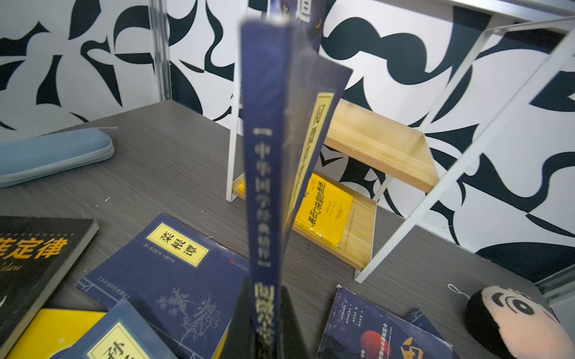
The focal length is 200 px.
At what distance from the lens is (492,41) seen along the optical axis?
35.9 cm

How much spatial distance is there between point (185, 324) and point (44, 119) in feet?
1.903

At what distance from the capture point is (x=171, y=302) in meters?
0.253

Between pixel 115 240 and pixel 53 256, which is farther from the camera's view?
pixel 115 240

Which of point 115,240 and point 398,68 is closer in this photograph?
point 115,240

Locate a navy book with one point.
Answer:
[264,162]

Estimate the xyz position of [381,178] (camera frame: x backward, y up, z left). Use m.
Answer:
(-0.543, 0.007, -0.290)

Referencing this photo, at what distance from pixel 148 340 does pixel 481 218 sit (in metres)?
0.697

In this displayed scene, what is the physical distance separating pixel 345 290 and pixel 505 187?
1.468 feet

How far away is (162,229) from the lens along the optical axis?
325 millimetres

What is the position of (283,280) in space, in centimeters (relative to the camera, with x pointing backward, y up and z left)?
(-32.8, -15.1, -1.6)

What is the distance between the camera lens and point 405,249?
44.2 centimetres

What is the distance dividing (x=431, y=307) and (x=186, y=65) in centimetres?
84.2

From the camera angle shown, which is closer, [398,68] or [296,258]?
[296,258]

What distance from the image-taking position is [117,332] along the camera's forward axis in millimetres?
207

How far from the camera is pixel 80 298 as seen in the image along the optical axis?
0.253m

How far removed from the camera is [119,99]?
1.988ft

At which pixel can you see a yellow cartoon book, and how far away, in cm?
(324, 208), 39.4 cm

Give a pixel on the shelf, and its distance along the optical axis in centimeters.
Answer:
(382,139), 30.0 centimeters

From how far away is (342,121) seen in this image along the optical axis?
31.6 cm
